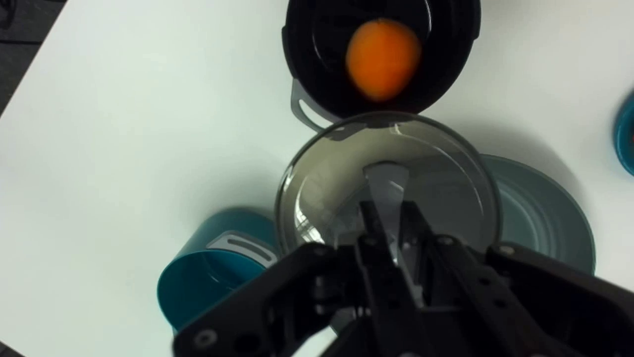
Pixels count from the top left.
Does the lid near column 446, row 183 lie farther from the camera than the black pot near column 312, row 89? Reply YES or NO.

NO

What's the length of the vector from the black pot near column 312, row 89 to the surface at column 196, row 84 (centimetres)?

13.6 centimetres

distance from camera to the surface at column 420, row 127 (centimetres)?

17.3 centimetres

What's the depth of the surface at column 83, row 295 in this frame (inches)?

17.3 inches

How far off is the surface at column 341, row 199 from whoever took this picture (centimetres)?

18.1 centimetres

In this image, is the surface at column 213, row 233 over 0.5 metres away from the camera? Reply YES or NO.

NO

